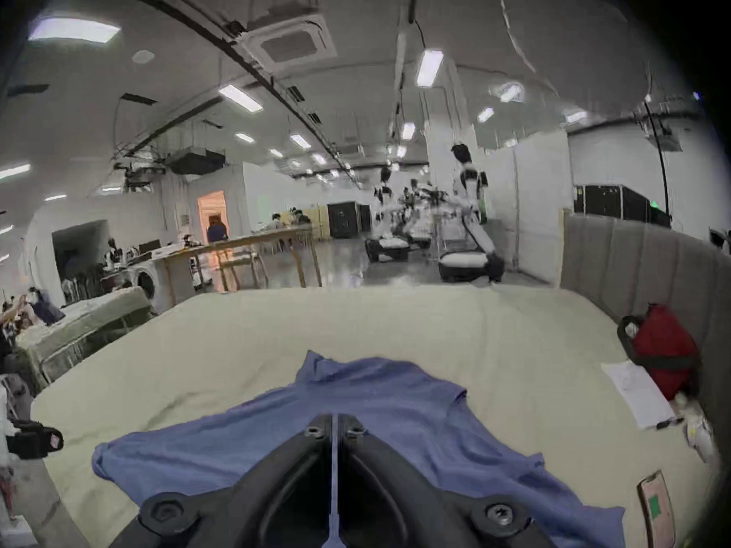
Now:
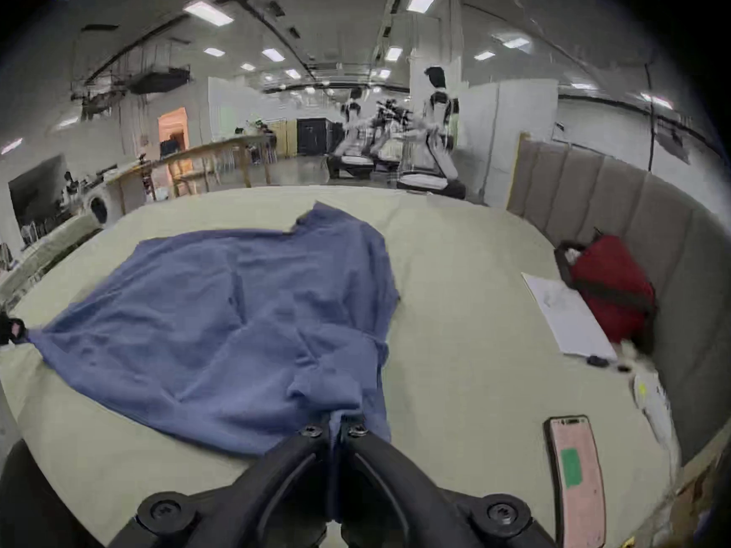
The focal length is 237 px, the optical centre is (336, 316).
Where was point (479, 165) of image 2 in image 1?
[509, 233]
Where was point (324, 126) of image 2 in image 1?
[354, 209]
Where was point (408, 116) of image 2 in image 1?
[444, 198]
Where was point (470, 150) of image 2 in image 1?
[498, 219]
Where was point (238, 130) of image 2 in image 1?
[275, 216]
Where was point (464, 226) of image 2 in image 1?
[544, 324]
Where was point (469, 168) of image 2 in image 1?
[501, 238]
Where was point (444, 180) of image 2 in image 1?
[483, 256]
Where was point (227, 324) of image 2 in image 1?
hidden
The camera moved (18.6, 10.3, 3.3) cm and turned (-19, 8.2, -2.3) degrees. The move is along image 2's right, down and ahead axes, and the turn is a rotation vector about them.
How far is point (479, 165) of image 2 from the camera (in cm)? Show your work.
Same point in image 1: (509, 233)
Lens distortion: too large to triangulate
Depth ≈ 238.0 cm
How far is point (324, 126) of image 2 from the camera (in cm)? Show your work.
Same point in image 1: (354, 209)
Lens distortion: too large to triangulate
Depth ≈ 612.5 cm
